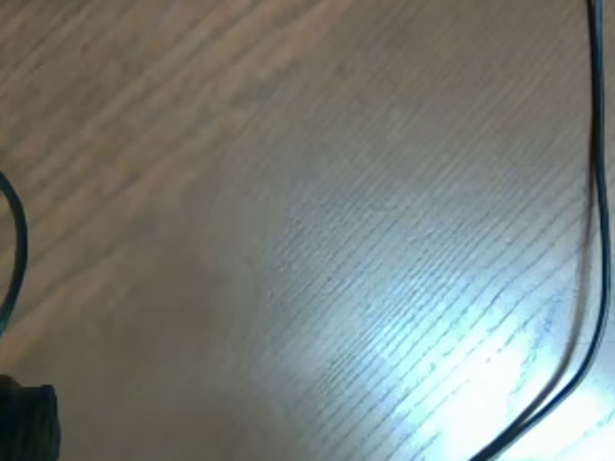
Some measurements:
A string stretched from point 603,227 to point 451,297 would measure 9.0 cm.
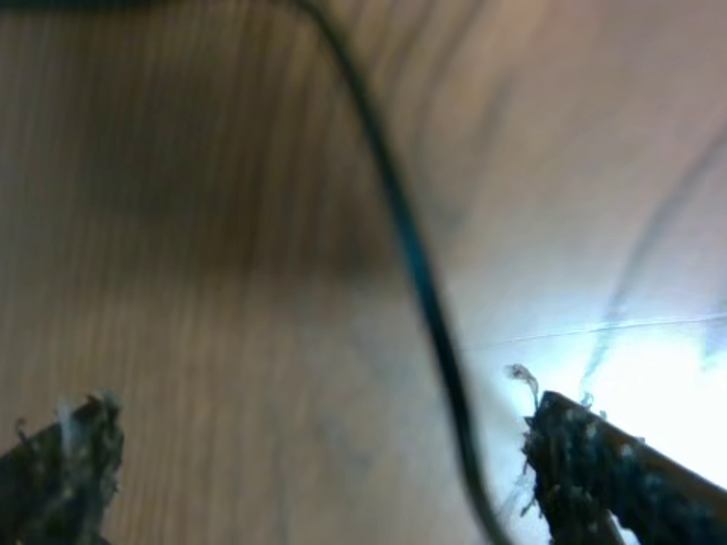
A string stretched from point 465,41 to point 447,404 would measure 10.8 cm.
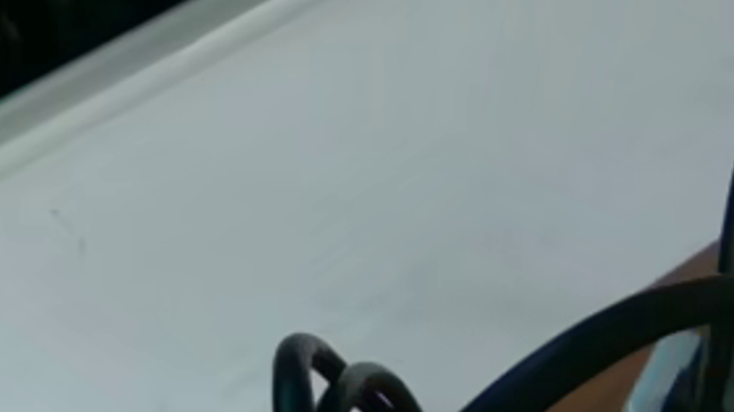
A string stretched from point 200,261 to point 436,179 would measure 17.5 cm.
